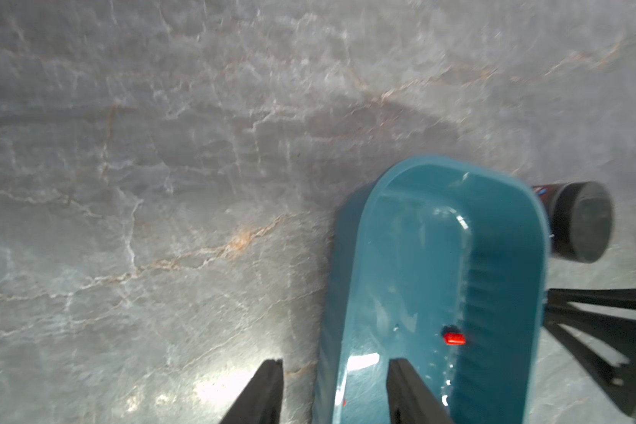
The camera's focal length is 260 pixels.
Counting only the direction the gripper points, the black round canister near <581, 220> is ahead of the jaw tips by 0.14 m.
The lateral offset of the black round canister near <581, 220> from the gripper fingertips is 0.22 m to the right.
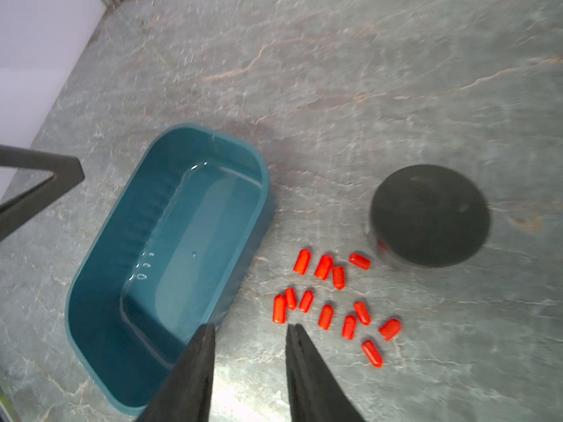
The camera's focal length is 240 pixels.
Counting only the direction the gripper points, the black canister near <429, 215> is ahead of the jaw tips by 0.08 m.
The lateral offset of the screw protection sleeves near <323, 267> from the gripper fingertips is 0.07 m to the right.
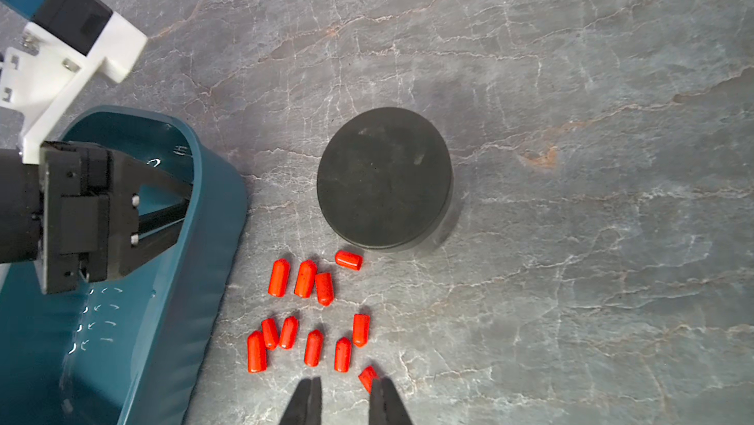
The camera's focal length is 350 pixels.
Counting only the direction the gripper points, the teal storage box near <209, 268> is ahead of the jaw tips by 0.12 m.
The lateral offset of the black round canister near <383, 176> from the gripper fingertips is 0.02 m to the right.
